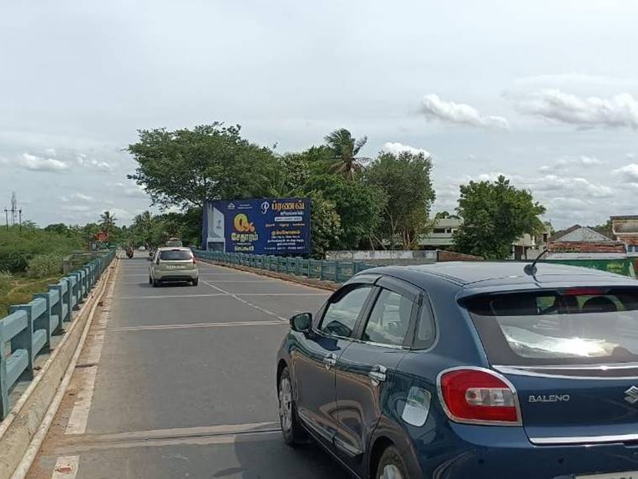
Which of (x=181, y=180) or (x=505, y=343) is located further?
(x=181, y=180)

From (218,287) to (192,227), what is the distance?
46011 mm

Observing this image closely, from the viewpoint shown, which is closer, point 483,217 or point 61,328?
point 61,328

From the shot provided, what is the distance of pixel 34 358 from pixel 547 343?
620cm

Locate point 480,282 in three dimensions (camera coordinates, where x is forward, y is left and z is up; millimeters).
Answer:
(3768, -887, -238)

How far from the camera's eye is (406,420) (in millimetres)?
3484

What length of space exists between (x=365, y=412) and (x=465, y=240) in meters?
66.4

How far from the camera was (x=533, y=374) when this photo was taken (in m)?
3.21

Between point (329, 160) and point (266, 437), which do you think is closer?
point (266, 437)

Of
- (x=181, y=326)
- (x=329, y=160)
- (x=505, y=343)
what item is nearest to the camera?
(x=505, y=343)

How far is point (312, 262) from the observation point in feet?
94.1

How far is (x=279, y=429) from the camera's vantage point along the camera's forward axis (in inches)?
257

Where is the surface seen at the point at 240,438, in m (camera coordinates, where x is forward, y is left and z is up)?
(6.23, 0.71, -1.80)

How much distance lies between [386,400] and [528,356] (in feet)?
2.74

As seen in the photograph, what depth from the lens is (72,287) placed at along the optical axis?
13.3 meters

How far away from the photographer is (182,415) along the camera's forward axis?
7.09 meters

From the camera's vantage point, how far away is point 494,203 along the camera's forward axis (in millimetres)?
68145

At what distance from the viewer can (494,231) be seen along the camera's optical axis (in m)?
67.8

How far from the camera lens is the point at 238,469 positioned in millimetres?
5371

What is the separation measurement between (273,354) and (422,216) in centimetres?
6513

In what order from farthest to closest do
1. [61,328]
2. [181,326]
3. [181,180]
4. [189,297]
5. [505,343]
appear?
[181,180], [189,297], [181,326], [61,328], [505,343]

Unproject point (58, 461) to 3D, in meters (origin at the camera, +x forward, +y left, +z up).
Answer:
(5.59, 2.11, -1.80)

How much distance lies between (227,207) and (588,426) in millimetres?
51589
